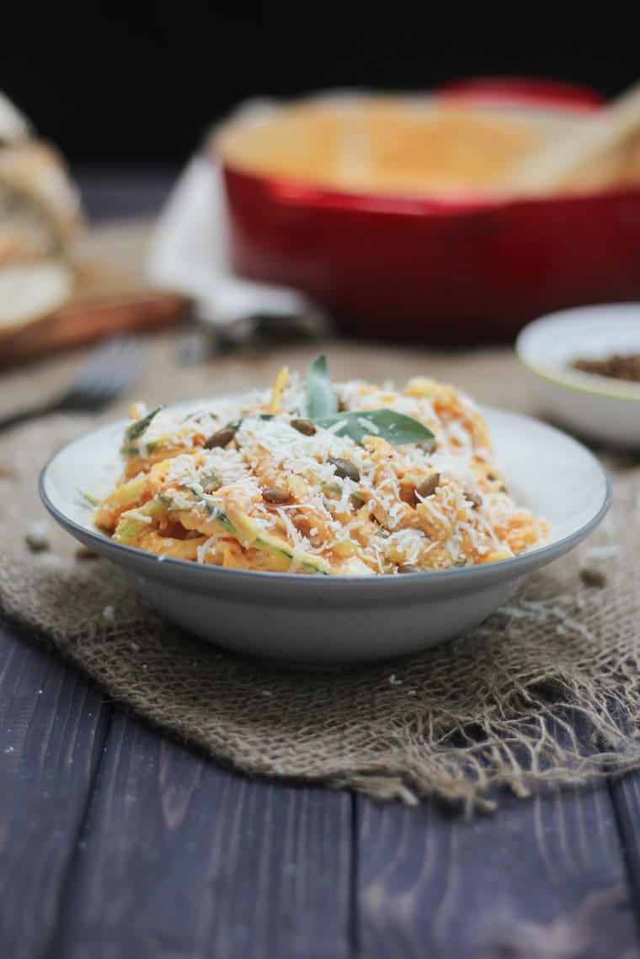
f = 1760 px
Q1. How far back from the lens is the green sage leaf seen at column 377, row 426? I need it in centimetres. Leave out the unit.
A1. 62

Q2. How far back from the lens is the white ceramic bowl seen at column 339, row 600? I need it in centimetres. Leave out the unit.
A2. 56

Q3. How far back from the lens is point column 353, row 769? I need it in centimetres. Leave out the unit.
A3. 56

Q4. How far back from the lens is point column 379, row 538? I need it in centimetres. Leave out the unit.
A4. 59

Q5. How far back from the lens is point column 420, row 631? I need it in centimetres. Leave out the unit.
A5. 60

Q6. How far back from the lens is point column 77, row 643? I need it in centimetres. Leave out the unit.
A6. 64

